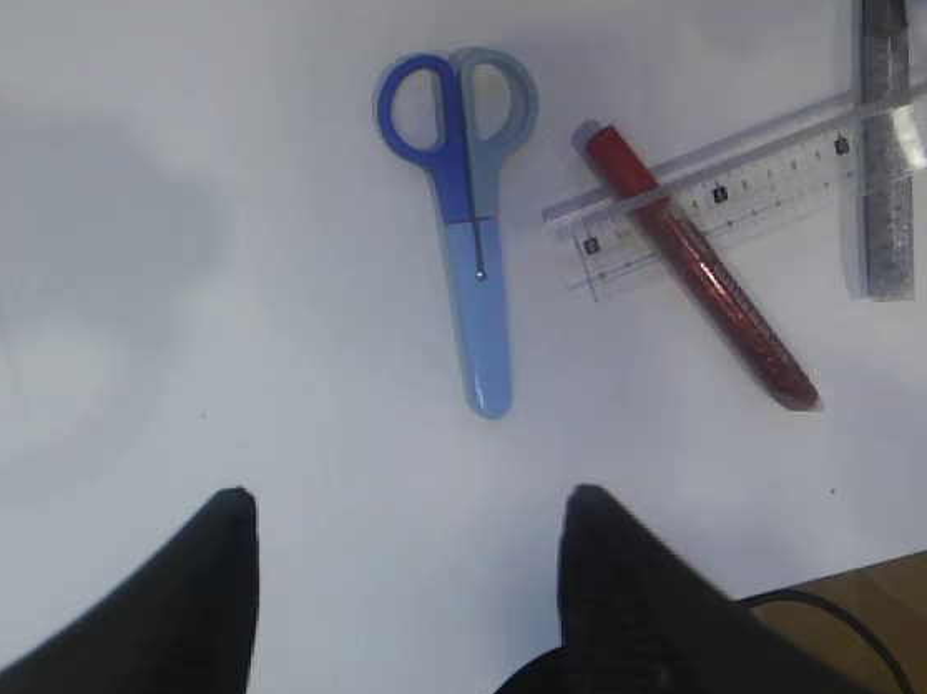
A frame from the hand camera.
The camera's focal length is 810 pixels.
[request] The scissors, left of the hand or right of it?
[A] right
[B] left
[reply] A
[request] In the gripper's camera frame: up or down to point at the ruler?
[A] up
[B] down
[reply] A
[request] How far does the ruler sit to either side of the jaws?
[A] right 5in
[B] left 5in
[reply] A
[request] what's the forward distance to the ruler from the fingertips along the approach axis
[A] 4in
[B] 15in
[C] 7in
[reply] C
